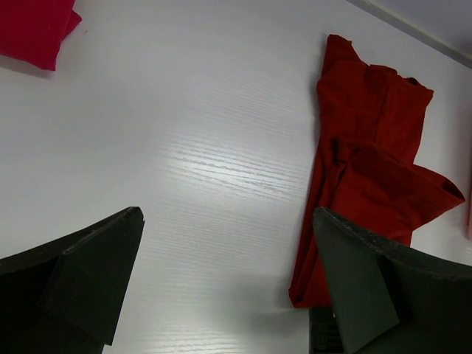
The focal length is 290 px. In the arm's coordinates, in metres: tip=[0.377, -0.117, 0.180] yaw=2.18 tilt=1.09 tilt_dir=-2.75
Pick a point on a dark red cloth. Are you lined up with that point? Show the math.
Dark red cloth: at (366, 178)
Going straight down, the gripper lands at: (172, 220)
Offset right in the picture: about 0.232 m
Offset up in the picture: about 0.050 m
Picture right, in the arm's axes = (cos(yaw), sin(yaw)) = (cos(2.18), sin(2.18)) = (-0.572, 0.820)
Picture up, in the arm's axes = (-sin(yaw), cos(yaw)) = (-0.820, -0.572)
Move = offset right * picture right + offset up * picture up = 0.232 * (-0.572, 0.820) + 0.050 * (-0.820, -0.572) = (-0.174, 0.162) m
Target = tip + move = (0.377, -0.117) + (-0.174, 0.162) = (0.203, 0.045) m
Distance to move = sqrt((-0.174)^2 + 0.162^2) = 0.238 m
Lined up (within 0.02 m)? 0.238 >= 0.02, so no
